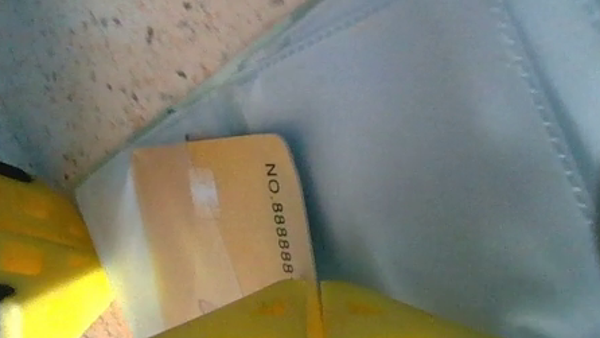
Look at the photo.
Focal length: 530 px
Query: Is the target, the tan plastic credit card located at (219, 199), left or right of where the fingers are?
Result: left
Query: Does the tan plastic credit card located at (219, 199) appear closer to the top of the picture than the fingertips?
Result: Yes.
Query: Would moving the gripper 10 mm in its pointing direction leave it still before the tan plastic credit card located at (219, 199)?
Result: Yes.
